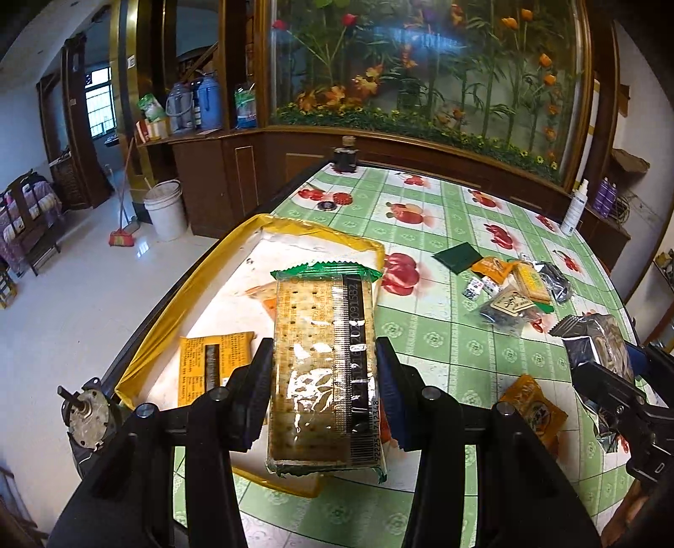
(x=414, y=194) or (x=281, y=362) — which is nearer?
(x=281, y=362)

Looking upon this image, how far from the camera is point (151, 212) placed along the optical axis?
5.078 ft

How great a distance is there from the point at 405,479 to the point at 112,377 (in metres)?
0.306

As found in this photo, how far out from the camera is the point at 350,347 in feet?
0.350

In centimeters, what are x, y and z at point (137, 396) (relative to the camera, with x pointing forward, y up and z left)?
(17.5, -11.1, 17.2)

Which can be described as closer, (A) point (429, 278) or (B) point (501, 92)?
(A) point (429, 278)

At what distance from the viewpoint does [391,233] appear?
413 millimetres

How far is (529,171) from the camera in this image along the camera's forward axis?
38.99 inches

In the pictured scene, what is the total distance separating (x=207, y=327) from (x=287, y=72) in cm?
144.8

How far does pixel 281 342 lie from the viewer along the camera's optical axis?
10.9 centimetres

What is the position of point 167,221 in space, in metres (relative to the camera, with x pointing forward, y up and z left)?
(1.607, 0.402, 1.134)

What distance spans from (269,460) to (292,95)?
5.096 ft

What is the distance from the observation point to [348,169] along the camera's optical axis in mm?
626

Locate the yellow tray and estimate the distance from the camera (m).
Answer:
(169,312), 0.222 m

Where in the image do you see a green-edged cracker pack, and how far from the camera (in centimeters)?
[324, 363], 10.3 centimeters

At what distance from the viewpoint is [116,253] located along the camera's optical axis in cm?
159.6

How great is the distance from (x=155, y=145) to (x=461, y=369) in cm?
214.9

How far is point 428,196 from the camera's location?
0.543 metres

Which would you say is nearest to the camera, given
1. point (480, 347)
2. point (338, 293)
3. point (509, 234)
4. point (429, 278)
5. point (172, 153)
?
point (338, 293)
